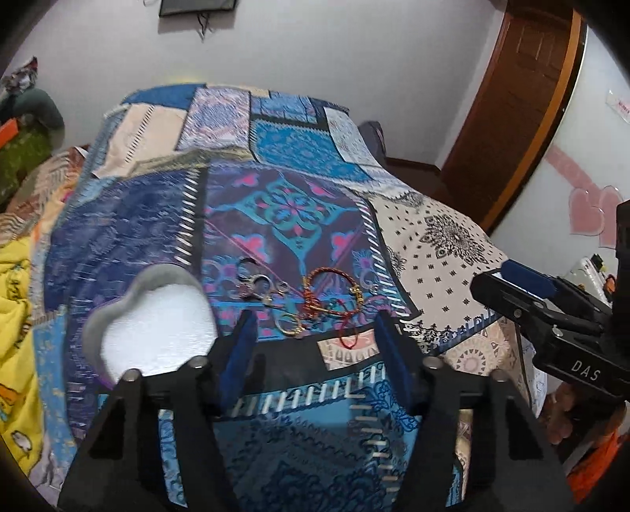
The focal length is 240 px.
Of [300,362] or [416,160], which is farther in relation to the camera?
[416,160]

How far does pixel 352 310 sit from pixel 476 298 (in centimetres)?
11.0

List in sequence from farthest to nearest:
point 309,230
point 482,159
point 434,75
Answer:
1. point 482,159
2. point 434,75
3. point 309,230

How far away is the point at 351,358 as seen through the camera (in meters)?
0.178

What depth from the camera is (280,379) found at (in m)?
0.152

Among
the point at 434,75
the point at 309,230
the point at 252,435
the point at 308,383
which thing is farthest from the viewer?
the point at 434,75

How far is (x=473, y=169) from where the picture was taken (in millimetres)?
1571

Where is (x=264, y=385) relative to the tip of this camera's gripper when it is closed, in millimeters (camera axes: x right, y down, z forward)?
(-35, 55, 14)

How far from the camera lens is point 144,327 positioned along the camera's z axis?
12.4 centimetres

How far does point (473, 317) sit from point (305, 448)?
186 mm

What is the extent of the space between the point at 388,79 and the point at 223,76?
1.038 m

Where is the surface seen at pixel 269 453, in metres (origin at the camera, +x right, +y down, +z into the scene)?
(-0.029, 0.123, 0.109)

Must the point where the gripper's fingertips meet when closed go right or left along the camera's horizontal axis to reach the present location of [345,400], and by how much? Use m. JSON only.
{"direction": "right", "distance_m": 0.021}

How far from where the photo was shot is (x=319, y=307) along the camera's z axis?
20.5 cm

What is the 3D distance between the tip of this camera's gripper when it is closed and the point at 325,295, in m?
0.091

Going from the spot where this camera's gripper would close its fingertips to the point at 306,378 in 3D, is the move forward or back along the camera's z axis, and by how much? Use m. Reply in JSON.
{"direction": "forward", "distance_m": 0.027}

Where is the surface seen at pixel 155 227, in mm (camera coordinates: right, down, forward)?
(-159, -26, 200)

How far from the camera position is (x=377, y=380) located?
16.0 cm

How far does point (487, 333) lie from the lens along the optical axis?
0.178 meters

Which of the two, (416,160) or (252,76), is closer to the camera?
(252,76)

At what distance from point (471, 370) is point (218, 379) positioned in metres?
0.209

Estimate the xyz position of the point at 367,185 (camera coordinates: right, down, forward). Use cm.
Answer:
(10.0, -13.2, 44.7)

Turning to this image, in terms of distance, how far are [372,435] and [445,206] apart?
1.131ft

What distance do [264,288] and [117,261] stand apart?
0.143 m

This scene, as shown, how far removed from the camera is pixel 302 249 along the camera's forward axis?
234 mm

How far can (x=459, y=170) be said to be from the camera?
67.81 inches

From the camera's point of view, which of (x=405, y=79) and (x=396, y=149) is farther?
(x=396, y=149)
